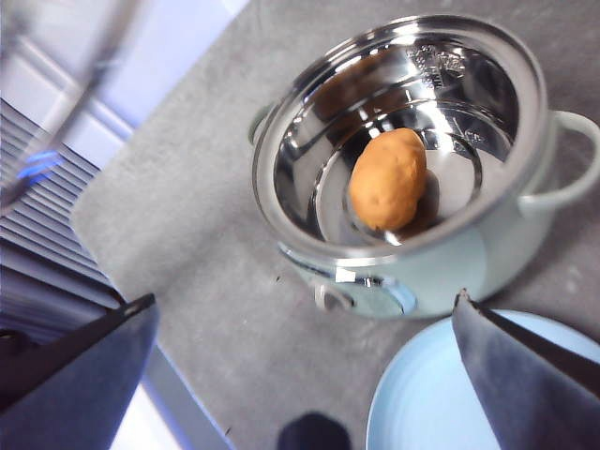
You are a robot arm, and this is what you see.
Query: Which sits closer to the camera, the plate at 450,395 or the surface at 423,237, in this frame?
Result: The closer one is the surface at 423,237.
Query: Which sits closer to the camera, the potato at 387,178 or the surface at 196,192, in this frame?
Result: The closer one is the potato at 387,178.
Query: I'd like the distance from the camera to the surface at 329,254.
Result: The depth is 30.3 cm.
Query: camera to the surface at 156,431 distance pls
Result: It's roughly 45.9 cm from the lens.
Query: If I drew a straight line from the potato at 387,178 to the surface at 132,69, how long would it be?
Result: Around 122.7 cm.
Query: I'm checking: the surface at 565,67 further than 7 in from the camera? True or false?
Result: true
